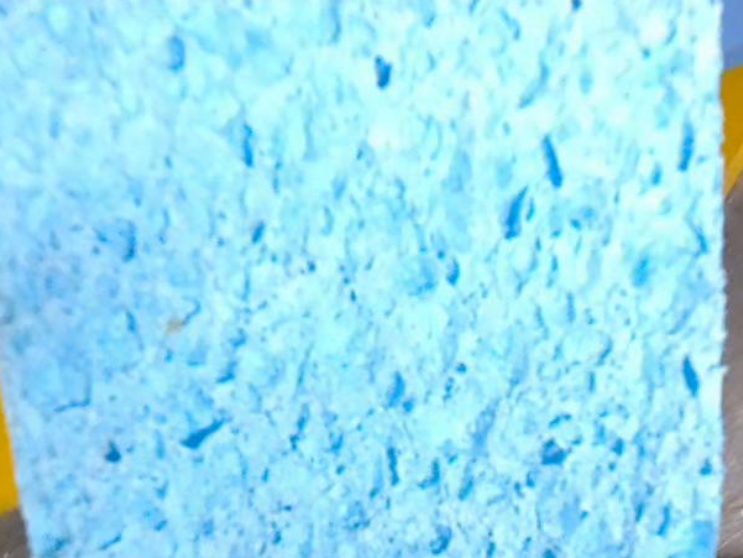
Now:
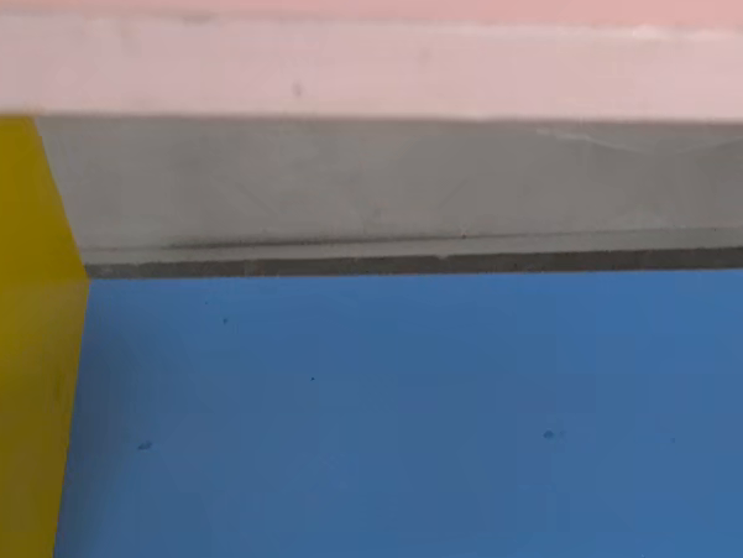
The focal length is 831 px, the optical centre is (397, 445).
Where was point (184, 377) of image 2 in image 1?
out of view
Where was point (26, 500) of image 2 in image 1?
out of view
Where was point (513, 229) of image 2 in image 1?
out of view
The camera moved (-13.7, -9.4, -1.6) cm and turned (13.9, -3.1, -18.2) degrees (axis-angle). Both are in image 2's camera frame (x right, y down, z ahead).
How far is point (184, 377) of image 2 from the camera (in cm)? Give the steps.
Match in image 1: out of view, so can't triangulate
Depth: about 38.7 cm
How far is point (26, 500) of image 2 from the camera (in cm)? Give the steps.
Match in image 1: out of view, so can't triangulate
Depth: about 31.2 cm
